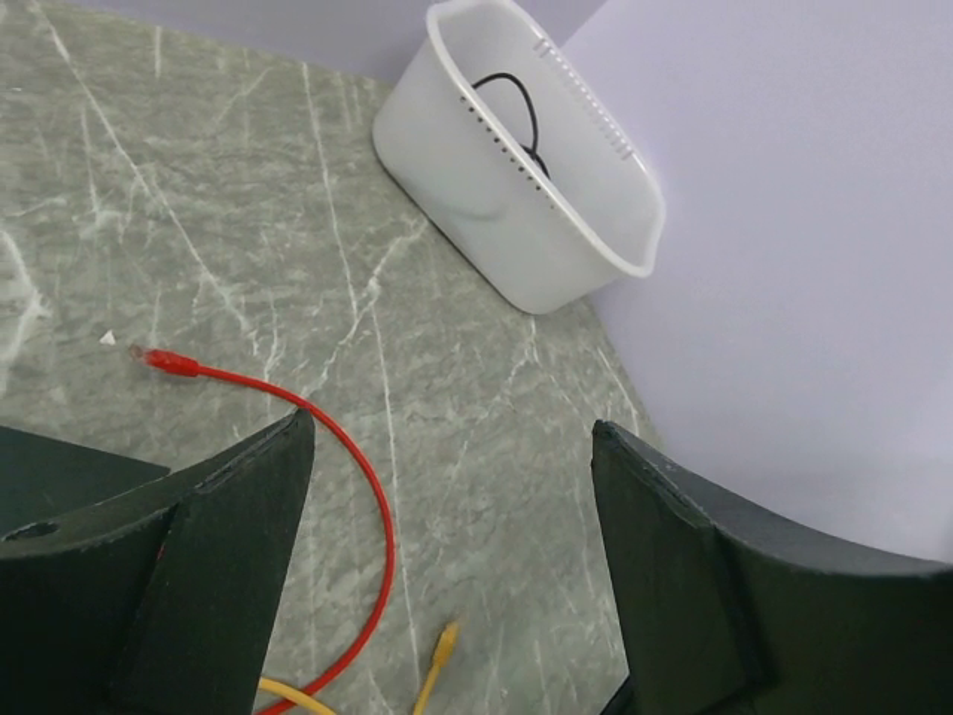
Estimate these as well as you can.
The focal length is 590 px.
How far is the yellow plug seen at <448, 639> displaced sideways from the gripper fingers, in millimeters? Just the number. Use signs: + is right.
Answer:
-13
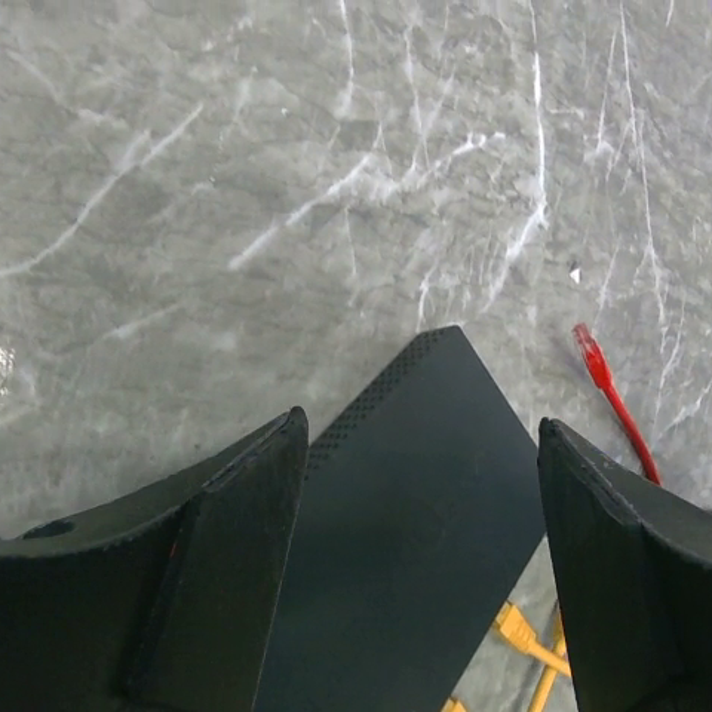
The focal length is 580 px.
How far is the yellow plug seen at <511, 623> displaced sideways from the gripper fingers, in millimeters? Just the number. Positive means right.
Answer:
34
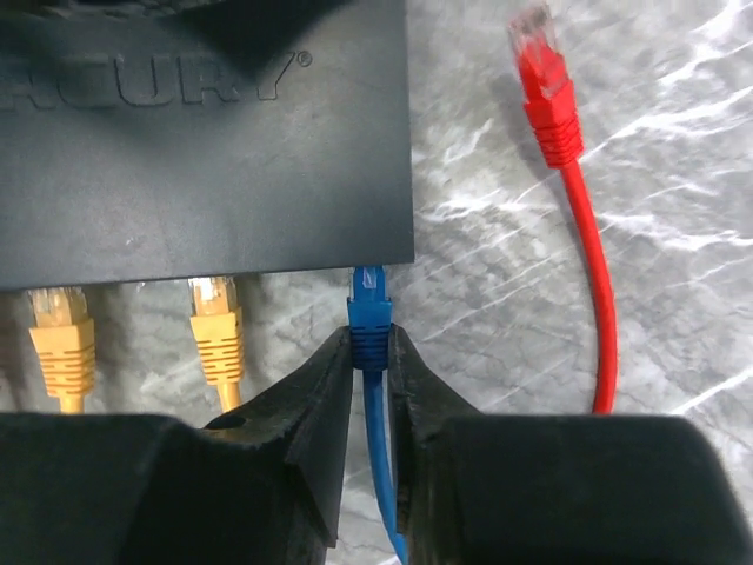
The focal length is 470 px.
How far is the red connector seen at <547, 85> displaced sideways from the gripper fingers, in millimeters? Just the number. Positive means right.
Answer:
50
